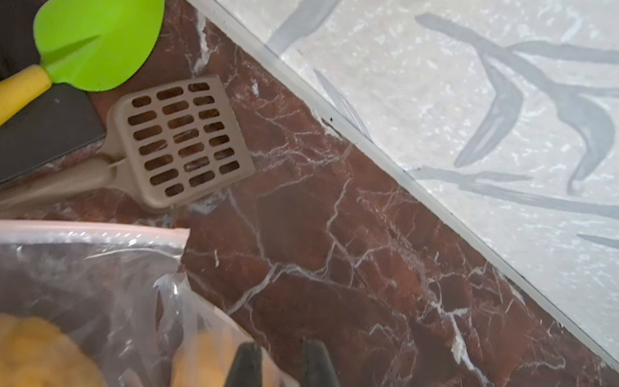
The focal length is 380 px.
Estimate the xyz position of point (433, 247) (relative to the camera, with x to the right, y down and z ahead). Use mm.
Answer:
(131, 51, 423)

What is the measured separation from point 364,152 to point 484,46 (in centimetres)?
16.3

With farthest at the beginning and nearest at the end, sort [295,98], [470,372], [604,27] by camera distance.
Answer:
[470,372]
[295,98]
[604,27]

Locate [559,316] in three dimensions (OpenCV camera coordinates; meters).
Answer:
(0.315, 0.142, 0.524)

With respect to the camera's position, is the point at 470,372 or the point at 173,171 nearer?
the point at 173,171

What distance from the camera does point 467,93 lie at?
0.309 meters

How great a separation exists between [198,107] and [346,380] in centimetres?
25.4

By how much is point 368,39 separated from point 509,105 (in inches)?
4.72

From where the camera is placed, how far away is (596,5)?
215 millimetres

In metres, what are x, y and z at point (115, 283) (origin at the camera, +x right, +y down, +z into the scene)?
(-0.129, 0.054, 0.248)

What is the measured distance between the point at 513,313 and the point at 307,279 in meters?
0.282

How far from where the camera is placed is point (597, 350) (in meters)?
0.557

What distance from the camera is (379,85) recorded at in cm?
34.4

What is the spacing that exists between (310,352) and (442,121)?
29.9cm

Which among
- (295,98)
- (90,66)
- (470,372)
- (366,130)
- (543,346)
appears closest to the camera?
(90,66)

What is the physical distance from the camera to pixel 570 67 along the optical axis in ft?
0.831

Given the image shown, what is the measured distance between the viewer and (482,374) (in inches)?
17.36

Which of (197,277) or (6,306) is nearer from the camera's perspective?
(6,306)

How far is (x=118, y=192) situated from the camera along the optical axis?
265 mm

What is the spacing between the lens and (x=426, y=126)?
1.191 feet

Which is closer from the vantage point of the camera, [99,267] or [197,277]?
[99,267]

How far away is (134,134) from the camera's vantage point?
0.854 feet

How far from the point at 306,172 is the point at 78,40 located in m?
0.209
